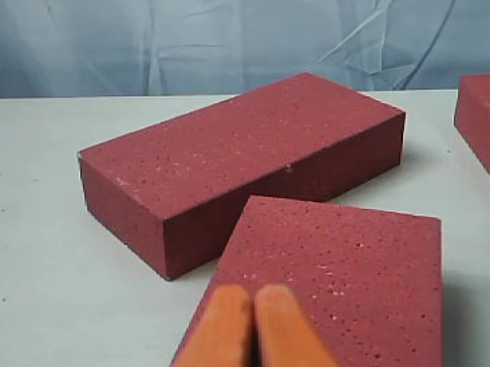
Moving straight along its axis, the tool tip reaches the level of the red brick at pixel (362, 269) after 216 mm.
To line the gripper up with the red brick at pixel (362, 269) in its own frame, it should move 62 mm to the right and 109 mm down.
